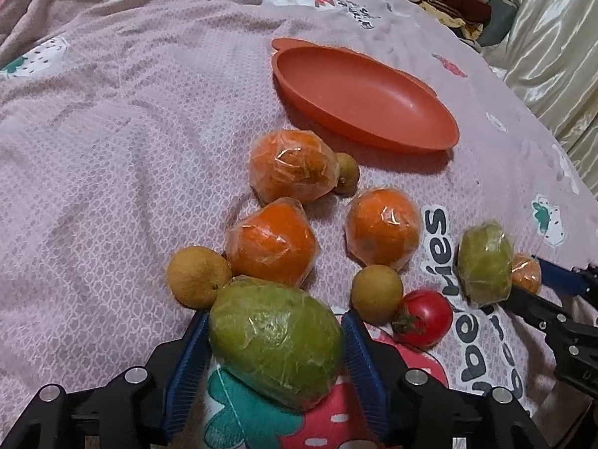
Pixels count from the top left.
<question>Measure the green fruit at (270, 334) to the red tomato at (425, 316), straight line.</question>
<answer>Just about 78 mm.</answer>
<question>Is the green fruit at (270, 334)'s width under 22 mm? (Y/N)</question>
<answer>N</answer>
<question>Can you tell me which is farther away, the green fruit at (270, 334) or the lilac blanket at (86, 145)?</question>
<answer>I think the lilac blanket.</answer>
